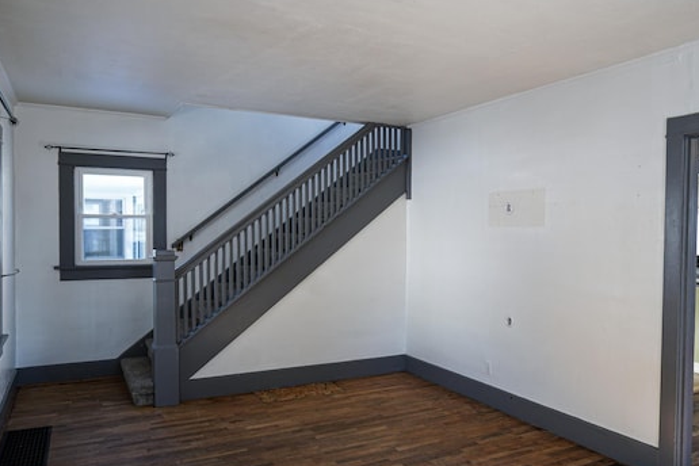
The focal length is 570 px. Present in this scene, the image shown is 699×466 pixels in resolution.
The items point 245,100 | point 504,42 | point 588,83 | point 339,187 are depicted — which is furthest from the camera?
point 339,187

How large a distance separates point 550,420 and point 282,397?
2.39 meters

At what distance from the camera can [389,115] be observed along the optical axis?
18.6ft

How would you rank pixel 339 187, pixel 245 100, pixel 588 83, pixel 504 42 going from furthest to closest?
pixel 339 187
pixel 245 100
pixel 588 83
pixel 504 42

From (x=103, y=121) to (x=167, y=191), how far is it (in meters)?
0.92

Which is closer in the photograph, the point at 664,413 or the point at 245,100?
the point at 664,413

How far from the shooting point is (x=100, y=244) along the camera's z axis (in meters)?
6.05

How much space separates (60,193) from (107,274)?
92cm

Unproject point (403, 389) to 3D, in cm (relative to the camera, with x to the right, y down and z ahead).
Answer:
(53, 153, 552)

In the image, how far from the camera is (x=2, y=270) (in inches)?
177

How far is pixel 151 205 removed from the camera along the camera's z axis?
6.15 m

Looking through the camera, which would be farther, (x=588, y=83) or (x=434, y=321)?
(x=434, y=321)

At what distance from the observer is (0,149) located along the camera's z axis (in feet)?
14.1

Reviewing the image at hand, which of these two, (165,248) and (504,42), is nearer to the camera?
(504,42)

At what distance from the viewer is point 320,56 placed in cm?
376

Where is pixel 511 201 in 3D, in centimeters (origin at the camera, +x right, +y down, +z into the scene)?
(136, -27, 474)

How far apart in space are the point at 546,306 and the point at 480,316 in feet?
2.71

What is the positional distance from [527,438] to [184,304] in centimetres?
314

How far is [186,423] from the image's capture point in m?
4.56

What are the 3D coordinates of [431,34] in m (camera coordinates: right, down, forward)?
(0.47, -1.14, 3.28)

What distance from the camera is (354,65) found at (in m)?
3.95

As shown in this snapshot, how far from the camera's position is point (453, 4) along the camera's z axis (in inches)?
112

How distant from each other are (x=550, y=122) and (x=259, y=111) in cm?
267
